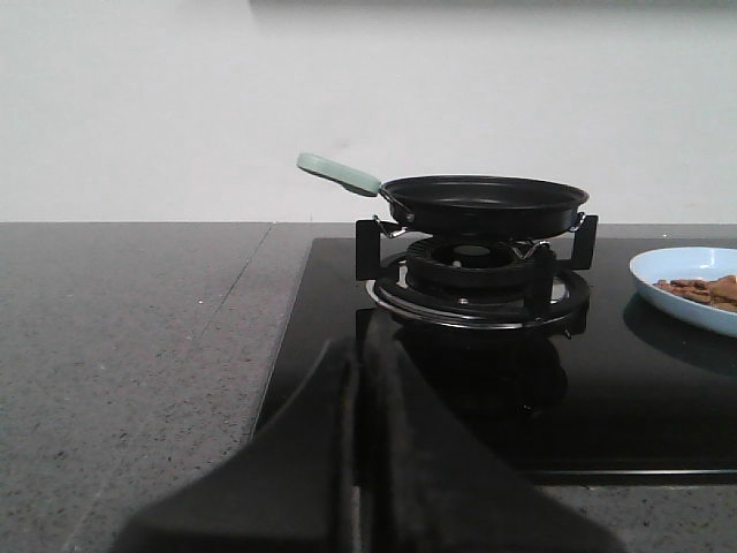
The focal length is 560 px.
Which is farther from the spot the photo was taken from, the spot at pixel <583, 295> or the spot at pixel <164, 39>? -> The spot at pixel <164, 39> is the farther one.
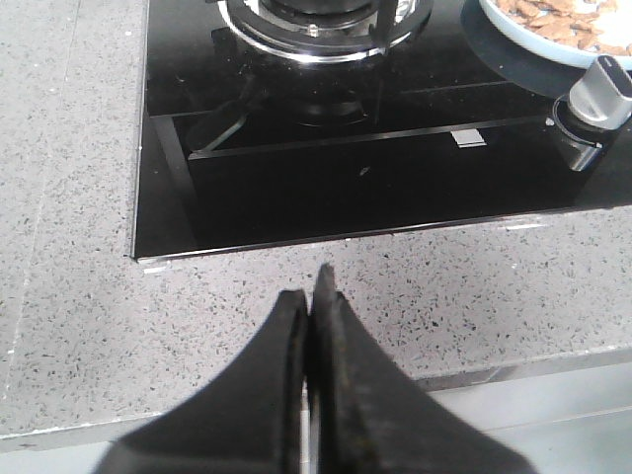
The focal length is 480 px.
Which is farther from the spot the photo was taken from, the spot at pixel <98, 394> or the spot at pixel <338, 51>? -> The spot at pixel <338, 51> is the farther one.
